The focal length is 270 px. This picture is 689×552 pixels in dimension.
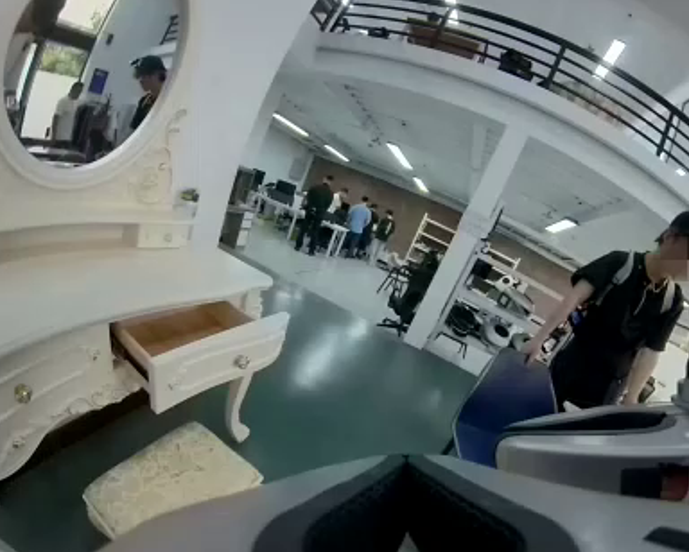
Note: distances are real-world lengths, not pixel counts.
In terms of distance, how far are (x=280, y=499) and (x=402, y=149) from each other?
5763 millimetres

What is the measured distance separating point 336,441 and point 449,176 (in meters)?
5.130

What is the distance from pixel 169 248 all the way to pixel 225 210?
374 mm

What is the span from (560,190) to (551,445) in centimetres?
434.0

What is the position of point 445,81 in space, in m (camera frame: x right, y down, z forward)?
(0.895, -1.970, 2.330)

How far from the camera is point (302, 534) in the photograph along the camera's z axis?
0.148ft

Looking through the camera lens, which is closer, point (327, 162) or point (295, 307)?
point (295, 307)

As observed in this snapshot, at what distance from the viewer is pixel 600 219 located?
110.84 inches

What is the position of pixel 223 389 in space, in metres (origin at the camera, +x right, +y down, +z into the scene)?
(-0.645, 0.562, 1.304)

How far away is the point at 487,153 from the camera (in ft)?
11.756

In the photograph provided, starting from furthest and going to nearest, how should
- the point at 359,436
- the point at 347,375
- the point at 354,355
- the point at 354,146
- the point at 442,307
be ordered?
the point at 354,146 → the point at 442,307 → the point at 354,355 → the point at 347,375 → the point at 359,436

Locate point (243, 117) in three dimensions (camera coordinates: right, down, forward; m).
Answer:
(-0.401, -0.611, 0.998)

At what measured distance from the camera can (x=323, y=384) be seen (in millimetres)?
1650

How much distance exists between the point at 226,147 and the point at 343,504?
1.181 m

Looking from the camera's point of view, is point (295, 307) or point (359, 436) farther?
point (295, 307)

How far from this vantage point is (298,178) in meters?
5.981

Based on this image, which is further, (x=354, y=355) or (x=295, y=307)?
(x=295, y=307)

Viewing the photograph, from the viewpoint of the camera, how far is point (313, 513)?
0.054 m

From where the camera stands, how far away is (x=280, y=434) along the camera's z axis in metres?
1.147

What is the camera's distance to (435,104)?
2.601m

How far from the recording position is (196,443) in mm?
580

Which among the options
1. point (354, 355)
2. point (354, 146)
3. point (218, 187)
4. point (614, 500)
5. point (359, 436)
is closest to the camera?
point (614, 500)

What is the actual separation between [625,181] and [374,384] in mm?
2840
